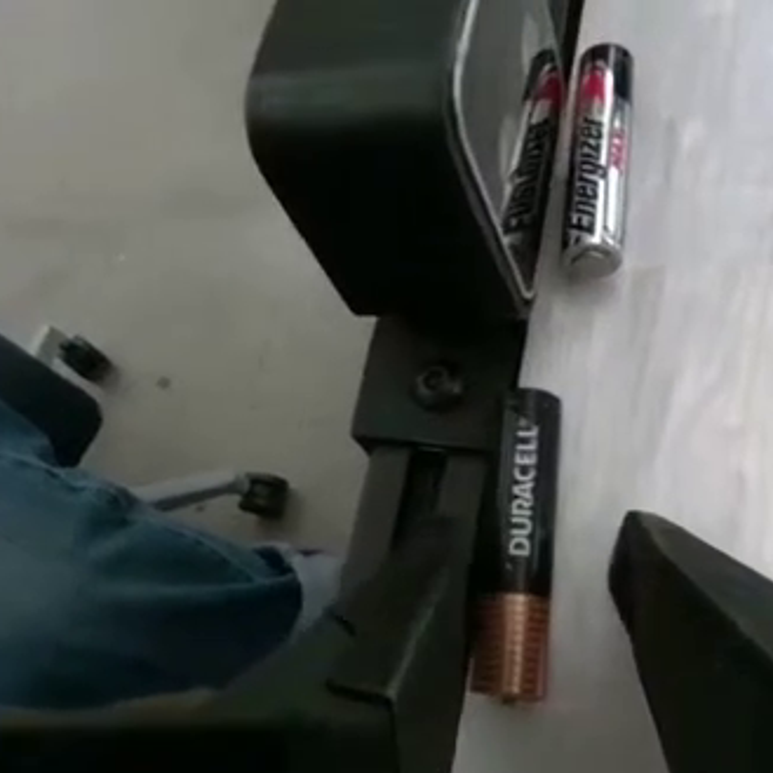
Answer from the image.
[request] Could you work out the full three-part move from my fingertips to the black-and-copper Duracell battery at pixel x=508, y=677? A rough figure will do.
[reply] 1 centimeter left, 0 centimeters down, 2 centimeters back.
